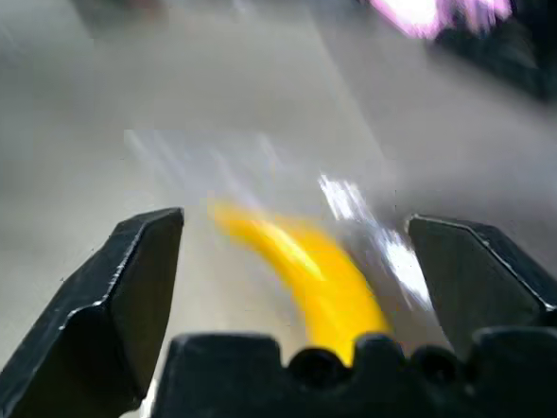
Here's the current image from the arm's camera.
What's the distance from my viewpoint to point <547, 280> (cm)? 6.4 cm
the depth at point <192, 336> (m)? 0.055 m
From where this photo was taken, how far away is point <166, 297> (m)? 0.084 m
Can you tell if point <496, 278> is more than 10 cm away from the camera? no
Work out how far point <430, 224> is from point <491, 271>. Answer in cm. 2.6 cm
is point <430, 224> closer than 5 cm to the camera no
